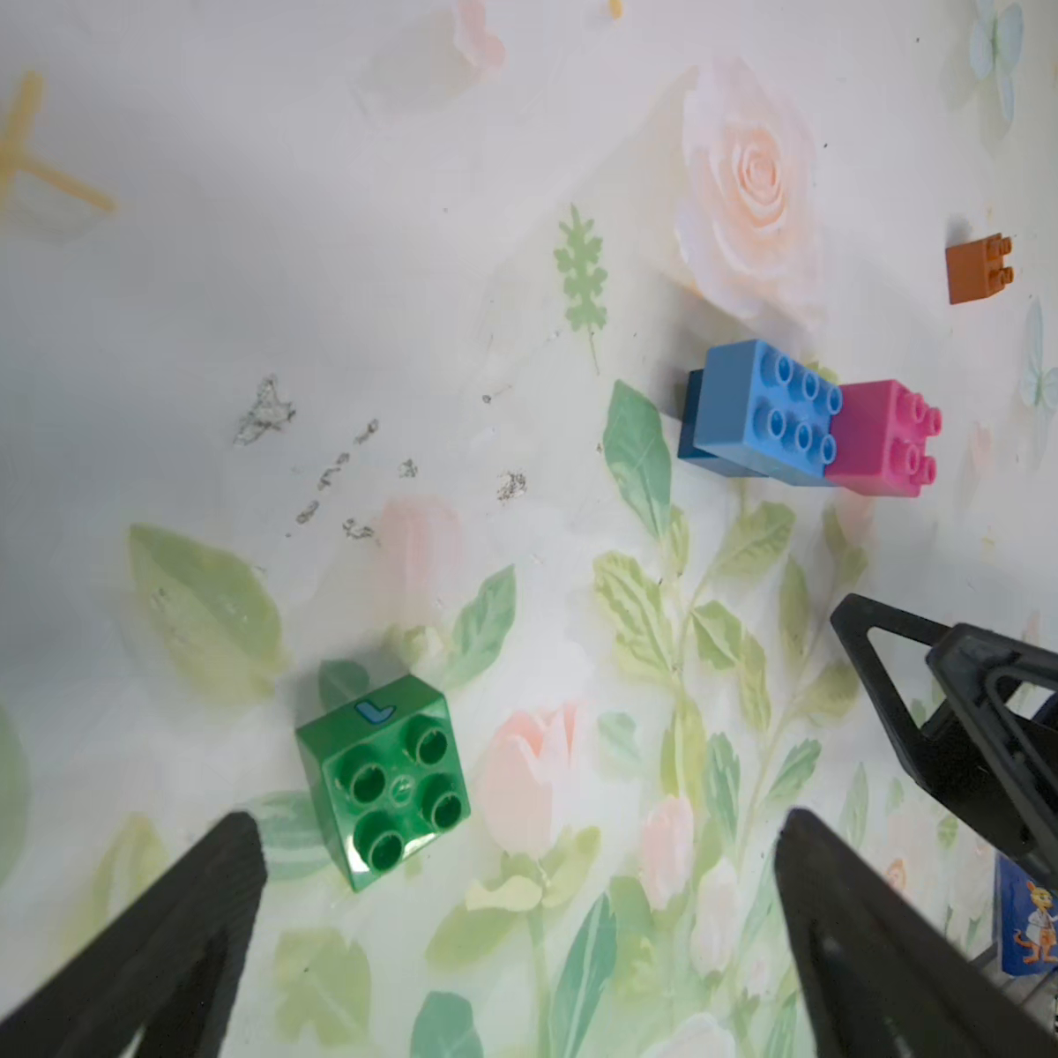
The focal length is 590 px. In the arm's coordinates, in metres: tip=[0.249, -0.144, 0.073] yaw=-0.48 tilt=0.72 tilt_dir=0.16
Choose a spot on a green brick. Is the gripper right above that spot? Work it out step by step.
Green brick: at (381, 758)
Spot straight below the gripper: (396, 732)
Gap right in the picture ≈ -0.004 m
Gap up in the picture ≈ -0.005 m
Picture right, in the arm's axes = (cos(yaw), sin(yaw)) = (cos(-0.48), sin(-0.48)) = (0.887, -0.462)
Picture up, in the arm's axes = (-sin(yaw), cos(yaw)) = (0.462, 0.887)
Move = gap right · picture right + gap up · picture up = -0.004 · (0.887, -0.462) + (-0.005) · (0.462, 0.887) = (-0.006, -0.003) m
New position = tip + move = (0.249, -0.144) + (-0.006, -0.003) = (0.243, -0.147) m
Distance to move = √((-0.006)² + (-0.003)²) = 0.007 m
Lined up (within 0.02 m)? 0.007 < 0.02, so yes
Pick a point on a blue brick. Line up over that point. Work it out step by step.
Blue brick: at (763, 402)
Spot straight below the gripper: (396, 732)
Gap right in the picture ≈ 0.121 m
Gap up in the picture ≈ 0.078 m
Picture right, in the arm's axes = (cos(yaw), sin(yaw)) = (cos(-0.48), sin(-0.48)) = (0.887, -0.462)
Picture up, in the arm's axes = (-sin(yaw), cos(yaw)) = (0.462, 0.887)
Move = gap right · picture right + gap up · picture up = 0.121 · (0.887, -0.462) + 0.078 · (0.462, 0.887) = (0.143, 0.013) m
New position = tip + move = (0.249, -0.144) + (0.143, 0.013) = (0.392, -0.131) m
Distance to move = √(0.143² + 0.013²) = 0.144 m
Already lined up (within 0.02 m)? 0.144 ≥ 0.02, so no
